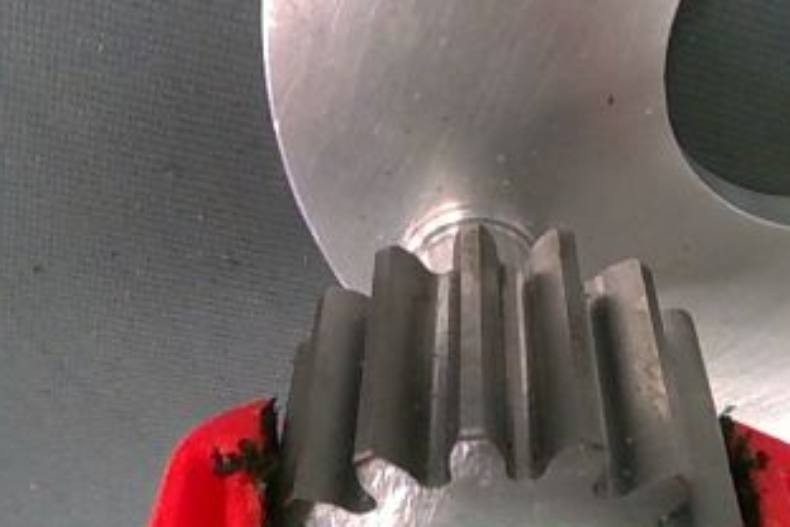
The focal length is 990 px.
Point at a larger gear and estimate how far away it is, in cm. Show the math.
Pixel: (507, 459)
Endpoints: (281, 468), (724, 454)
Apparent size = sqrt((724 - 281)**2 + (468 - 454)**2) = 443 px
Physical size ~ 3.7 cm
Depth = focal length * physical size / apparent size = 990 * 3.7 / 443 = 8.3 cm
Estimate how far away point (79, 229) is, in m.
0.13
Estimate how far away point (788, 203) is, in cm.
13.2
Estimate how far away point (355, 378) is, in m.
0.09
